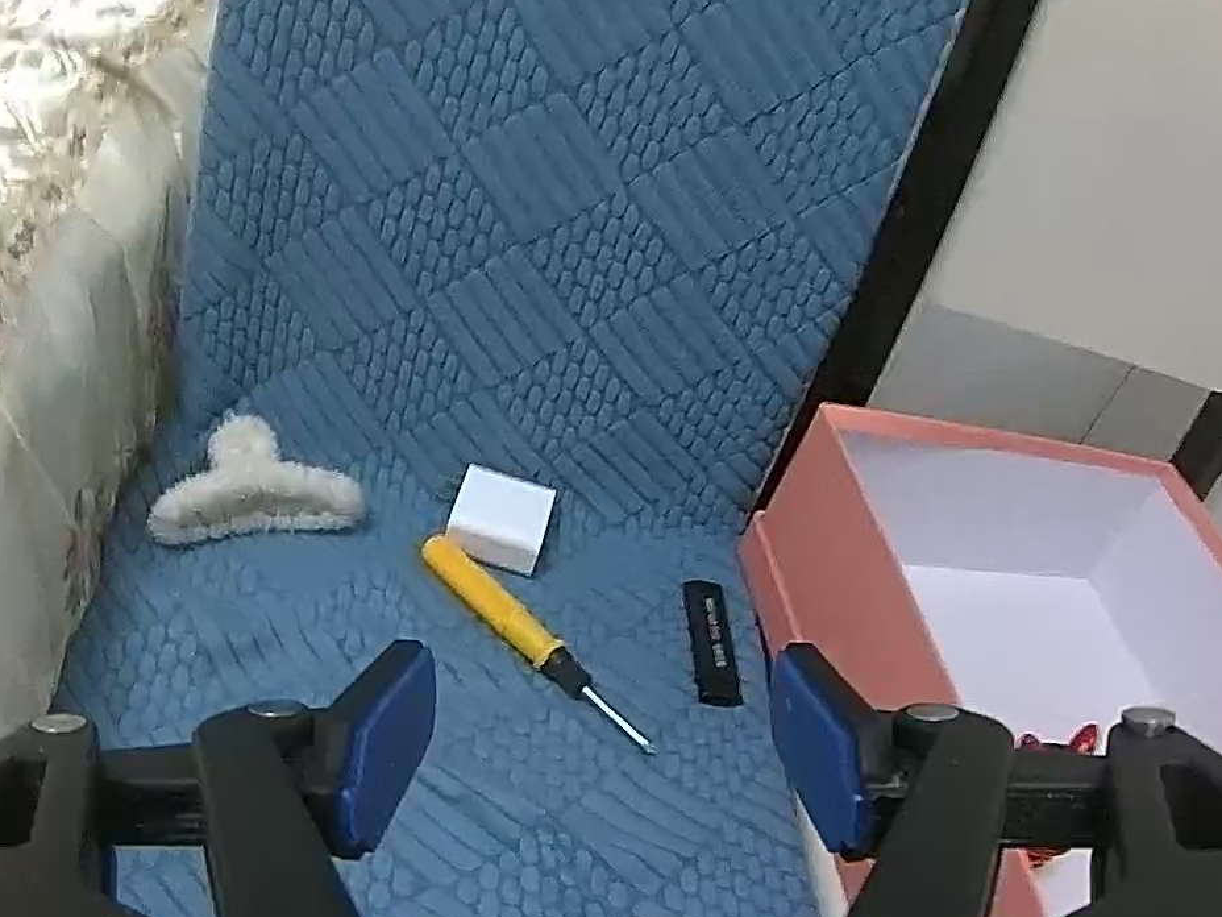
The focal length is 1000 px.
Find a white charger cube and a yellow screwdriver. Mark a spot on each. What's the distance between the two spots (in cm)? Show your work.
White charger cube: at (501, 522), depth: about 53.0 cm
Yellow screwdriver: at (527, 629), depth: about 49.2 cm
Difference in the image plane: about 5.3 cm
Depth difference = 53.0 - 49.2 = 3.8 cm
Straight-line distance = sqrt(difference in the image plane^2 + depth difference^2) = sqrt(5.3^2 + 3.8^2) = 6.5 cm
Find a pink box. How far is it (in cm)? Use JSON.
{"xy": [884, 635], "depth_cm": 44.3}
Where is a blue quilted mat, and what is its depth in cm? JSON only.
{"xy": [553, 344], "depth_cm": 53.7}
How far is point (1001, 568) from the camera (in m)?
0.652
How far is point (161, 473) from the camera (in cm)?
50.6
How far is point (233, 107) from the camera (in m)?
0.441
